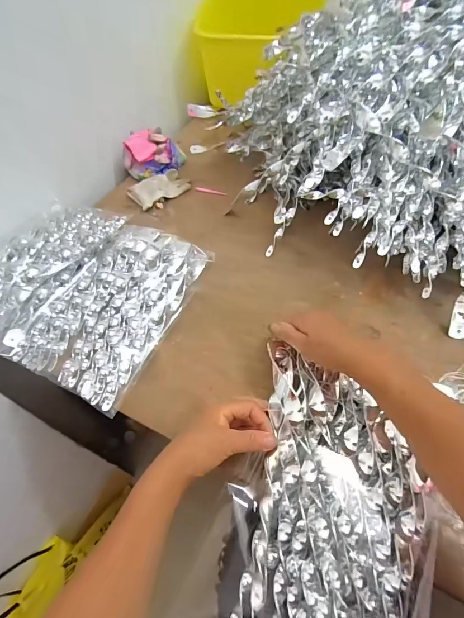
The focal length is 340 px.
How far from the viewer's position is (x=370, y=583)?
303 millimetres

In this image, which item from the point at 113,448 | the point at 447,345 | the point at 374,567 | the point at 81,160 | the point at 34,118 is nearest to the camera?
the point at 374,567

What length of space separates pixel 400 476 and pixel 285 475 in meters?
0.12

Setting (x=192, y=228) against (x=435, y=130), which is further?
(x=192, y=228)

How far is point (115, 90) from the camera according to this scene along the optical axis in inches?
30.73

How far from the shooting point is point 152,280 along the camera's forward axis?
54.2cm

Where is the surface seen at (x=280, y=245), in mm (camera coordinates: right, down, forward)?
(86, -113, 605)

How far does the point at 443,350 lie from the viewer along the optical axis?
47.0 centimetres

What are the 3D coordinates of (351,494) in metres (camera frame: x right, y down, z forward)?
(0.120, 0.186, 0.341)

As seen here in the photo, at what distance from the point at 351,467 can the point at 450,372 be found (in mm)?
196

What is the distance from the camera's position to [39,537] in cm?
75.4

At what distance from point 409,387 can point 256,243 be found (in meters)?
0.39

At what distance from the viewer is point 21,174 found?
65.8cm

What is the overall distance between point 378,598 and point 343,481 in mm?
93

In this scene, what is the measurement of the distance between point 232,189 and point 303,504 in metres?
0.62

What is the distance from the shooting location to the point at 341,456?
0.37 metres

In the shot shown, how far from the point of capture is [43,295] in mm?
548

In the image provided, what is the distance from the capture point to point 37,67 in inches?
25.79

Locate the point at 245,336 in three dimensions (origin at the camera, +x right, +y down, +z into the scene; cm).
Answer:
(2.0, 4.1, 51.0)

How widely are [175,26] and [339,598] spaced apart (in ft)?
3.63

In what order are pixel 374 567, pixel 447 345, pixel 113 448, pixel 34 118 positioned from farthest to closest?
pixel 113 448
pixel 34 118
pixel 447 345
pixel 374 567

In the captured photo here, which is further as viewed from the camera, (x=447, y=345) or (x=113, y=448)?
(x=113, y=448)
